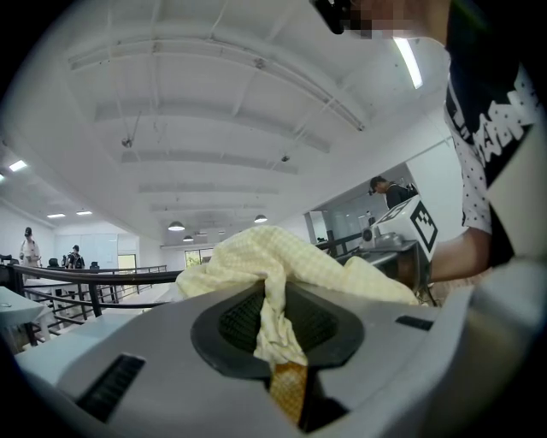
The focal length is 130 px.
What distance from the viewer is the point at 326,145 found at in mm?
3517

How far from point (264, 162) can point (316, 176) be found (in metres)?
1.814

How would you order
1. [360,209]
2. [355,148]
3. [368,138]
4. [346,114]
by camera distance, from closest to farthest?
[346,114]
[368,138]
[355,148]
[360,209]

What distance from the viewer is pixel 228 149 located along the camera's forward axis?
124.47 inches

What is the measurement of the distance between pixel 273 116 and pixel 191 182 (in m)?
3.426

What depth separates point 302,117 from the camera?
2.502 metres

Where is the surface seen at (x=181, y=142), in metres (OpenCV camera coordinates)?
(-2.190, -1.869, 2.490)

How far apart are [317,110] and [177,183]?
4723mm

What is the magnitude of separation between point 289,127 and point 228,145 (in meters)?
1.600

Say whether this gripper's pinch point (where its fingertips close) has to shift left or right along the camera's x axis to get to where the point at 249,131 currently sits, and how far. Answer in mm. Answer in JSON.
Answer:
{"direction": "left", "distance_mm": 536}

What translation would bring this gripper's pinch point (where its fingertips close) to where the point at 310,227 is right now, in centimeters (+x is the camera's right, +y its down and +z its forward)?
(152.9, 28.8, 492.4)

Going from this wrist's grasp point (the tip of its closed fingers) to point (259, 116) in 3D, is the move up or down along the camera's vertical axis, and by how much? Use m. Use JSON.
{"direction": "up", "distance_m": 2.275}

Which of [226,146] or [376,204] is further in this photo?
[376,204]

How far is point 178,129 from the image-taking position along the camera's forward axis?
212.6 cm

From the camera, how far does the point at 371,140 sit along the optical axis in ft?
8.143

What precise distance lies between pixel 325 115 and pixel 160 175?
194.06 inches

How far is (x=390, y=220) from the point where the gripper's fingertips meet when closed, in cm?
16.6

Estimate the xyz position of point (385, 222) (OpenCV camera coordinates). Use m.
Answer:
(0.159, 0.005, 0.147)

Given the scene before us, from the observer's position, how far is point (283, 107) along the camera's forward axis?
86.80 inches

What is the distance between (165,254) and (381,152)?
9238mm

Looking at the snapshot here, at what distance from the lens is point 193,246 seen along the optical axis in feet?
19.647

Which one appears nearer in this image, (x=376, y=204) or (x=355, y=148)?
(x=355, y=148)

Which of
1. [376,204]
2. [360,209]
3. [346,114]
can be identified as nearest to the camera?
[346,114]

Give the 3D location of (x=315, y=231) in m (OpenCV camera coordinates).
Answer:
(1.846, 0.506, 5.300)

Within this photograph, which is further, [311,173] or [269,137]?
[311,173]

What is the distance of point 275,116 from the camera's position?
241.8cm

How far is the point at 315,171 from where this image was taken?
4152 mm
